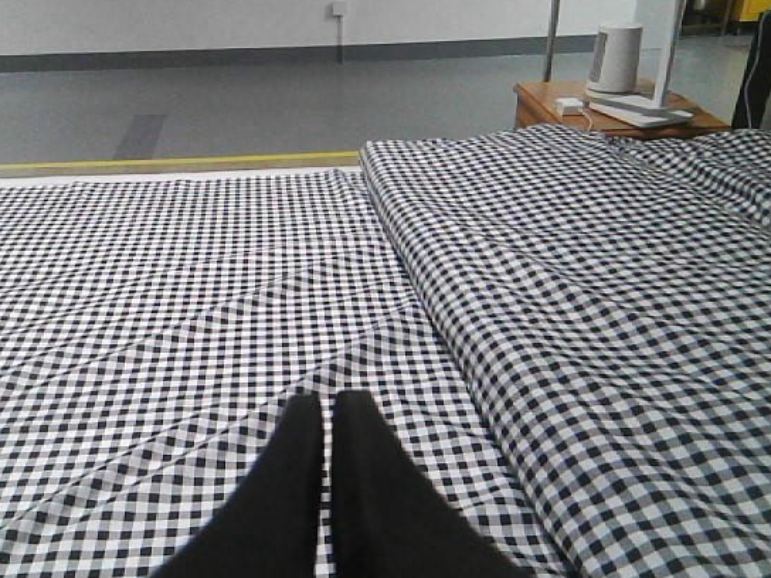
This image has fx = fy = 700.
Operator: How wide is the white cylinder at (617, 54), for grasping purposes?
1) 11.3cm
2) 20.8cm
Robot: 1
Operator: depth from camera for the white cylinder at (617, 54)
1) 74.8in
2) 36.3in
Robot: 1
